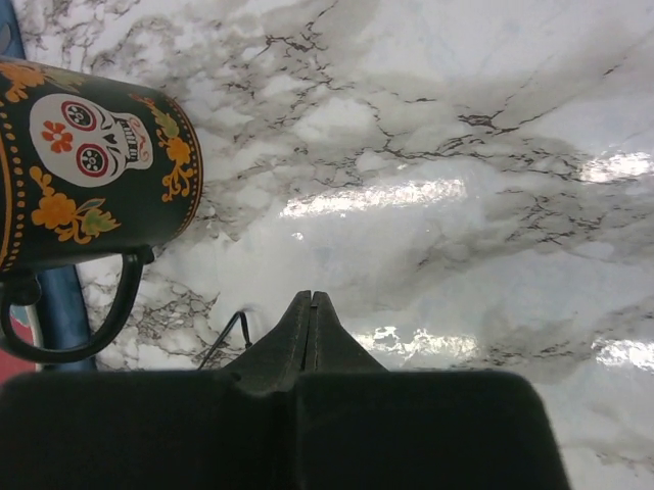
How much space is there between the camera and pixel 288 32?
20.5 centimetres

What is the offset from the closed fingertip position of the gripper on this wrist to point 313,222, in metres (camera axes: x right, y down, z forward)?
(-0.003, -0.033, 0.068)

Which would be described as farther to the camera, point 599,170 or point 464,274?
point 464,274

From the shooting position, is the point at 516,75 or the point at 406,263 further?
the point at 406,263

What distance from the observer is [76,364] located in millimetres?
324

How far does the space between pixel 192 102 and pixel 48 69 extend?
75 mm

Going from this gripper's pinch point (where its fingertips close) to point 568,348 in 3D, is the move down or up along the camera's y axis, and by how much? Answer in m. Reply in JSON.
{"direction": "down", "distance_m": 0.024}

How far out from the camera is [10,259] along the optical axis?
0.551 feet

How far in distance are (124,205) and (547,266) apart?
0.660 ft

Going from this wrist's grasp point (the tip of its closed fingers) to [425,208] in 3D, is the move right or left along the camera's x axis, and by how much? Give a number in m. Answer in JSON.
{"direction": "right", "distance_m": 0.051}

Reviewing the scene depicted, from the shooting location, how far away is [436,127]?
0.592 ft

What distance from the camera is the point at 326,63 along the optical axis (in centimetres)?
19.9

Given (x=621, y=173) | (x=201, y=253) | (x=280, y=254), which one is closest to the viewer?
(x=621, y=173)

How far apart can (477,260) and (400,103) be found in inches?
3.19

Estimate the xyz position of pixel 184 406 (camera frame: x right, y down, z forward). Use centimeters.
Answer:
(-1.2, 1.3, 3.2)

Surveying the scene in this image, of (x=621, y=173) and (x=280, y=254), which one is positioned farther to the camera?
(x=280, y=254)

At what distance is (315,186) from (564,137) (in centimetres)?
11.6

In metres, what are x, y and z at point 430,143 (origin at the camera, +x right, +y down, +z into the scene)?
(0.046, -0.047, 0.183)

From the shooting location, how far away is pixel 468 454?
0.029m

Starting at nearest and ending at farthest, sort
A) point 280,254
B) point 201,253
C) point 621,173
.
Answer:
1. point 621,173
2. point 280,254
3. point 201,253

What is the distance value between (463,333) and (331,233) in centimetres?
8.3

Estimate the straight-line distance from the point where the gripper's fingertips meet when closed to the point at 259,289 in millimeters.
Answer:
100

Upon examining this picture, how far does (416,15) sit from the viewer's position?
177mm

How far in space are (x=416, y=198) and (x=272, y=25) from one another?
0.390 ft

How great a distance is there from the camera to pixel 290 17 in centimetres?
20.4

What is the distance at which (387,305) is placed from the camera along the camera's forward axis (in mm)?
206

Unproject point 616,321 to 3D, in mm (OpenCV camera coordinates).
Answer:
(117, 30, 162)
